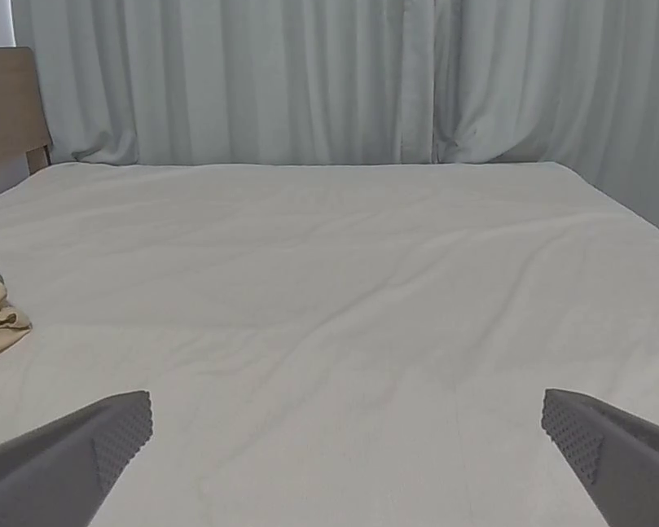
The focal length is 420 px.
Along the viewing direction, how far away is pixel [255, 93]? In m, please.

1.356 m.

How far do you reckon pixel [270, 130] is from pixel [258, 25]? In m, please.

0.365 m.

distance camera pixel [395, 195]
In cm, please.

112.1 cm.

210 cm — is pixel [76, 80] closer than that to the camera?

Yes.

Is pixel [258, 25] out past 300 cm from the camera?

No.

